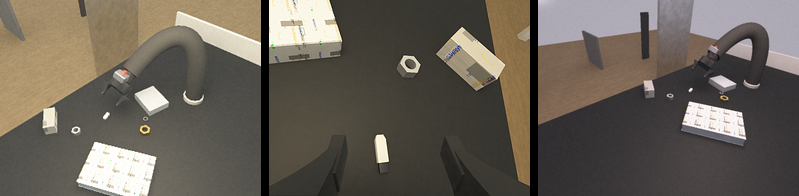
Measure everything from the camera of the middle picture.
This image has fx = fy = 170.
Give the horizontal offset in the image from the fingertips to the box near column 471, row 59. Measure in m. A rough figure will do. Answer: 0.14 right
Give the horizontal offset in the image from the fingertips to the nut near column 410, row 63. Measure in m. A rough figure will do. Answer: 0.04 right
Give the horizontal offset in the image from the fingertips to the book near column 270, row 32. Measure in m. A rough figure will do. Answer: 0.15 left
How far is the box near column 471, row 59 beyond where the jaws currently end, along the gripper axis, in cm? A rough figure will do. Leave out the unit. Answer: 20
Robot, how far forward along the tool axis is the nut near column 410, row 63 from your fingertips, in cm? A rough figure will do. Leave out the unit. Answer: 20
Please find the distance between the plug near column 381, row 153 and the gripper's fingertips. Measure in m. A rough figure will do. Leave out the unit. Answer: 0.10
